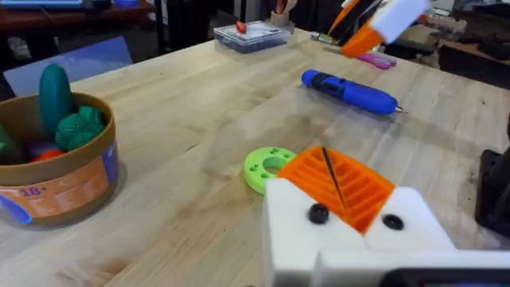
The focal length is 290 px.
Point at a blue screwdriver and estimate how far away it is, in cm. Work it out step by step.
Position in the image: (358, 95)
Opposite edges: (302, 76), (405, 111)
Span in the image = √((405 − 302)² + (111 − 76)²) = 109 px
Physical span ≈ 22.9 cm
Distance = focal length × physical span / span in the image = 290 × 22.9 / 109 = 60.9 cm
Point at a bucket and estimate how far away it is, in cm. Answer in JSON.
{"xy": [57, 188], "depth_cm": 28.0}
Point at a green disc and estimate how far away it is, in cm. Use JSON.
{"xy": [269, 158], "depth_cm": 41.9}
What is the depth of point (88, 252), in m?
0.30
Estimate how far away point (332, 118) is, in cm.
56.4
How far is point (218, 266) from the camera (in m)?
0.30
